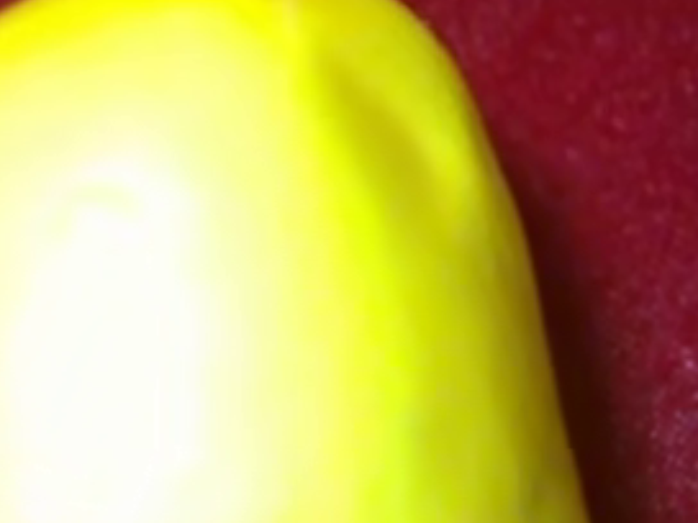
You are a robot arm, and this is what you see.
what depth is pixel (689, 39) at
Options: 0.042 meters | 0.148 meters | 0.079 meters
0.148 meters
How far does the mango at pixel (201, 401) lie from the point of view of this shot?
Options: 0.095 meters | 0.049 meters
0.095 meters
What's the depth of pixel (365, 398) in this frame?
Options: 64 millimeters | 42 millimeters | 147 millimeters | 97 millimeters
97 millimeters
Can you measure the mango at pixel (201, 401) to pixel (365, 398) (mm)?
10 millimeters
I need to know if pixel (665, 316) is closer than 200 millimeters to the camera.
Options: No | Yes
Yes
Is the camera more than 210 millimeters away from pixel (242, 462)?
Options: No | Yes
No
